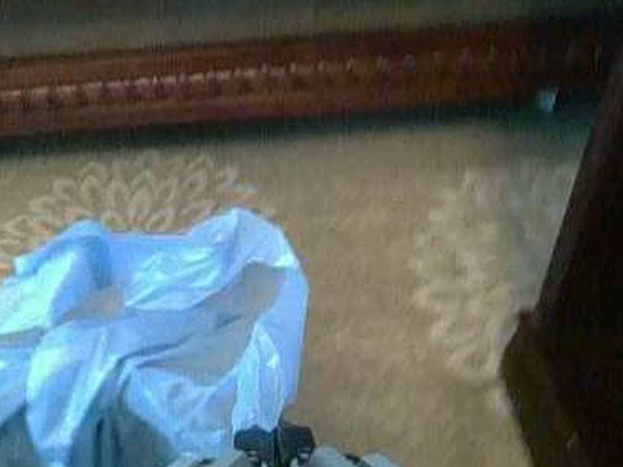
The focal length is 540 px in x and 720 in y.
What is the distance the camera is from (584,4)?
800 mm

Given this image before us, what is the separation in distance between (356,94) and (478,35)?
176mm

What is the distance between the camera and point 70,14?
2.300ft

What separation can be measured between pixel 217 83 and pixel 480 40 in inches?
14.57

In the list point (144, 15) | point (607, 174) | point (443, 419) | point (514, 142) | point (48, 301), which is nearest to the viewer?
point (48, 301)

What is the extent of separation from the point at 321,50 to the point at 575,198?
0.383 metres

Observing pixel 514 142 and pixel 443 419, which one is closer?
pixel 443 419

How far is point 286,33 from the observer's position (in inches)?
29.97

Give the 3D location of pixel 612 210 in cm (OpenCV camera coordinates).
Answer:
(25.1, -1.4, 49.3)

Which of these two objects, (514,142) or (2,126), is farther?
(514,142)

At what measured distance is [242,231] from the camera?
1.011 feet

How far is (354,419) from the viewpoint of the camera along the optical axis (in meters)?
0.573

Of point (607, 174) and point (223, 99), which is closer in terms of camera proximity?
point (607, 174)

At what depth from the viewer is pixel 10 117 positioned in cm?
74.7

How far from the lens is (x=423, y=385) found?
0.607 meters

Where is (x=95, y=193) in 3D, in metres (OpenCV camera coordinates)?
(-0.340, -0.047, 0.810)

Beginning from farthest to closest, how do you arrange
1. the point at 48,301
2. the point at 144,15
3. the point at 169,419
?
the point at 144,15
the point at 48,301
the point at 169,419

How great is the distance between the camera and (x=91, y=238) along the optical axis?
11.60 inches

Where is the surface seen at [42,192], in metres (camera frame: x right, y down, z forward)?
(-0.427, -0.050, 0.807)

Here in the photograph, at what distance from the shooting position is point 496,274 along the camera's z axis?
720 mm

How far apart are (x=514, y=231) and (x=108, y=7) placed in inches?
23.46

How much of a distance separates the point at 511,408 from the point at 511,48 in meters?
0.404

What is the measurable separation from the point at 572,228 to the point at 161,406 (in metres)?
0.405
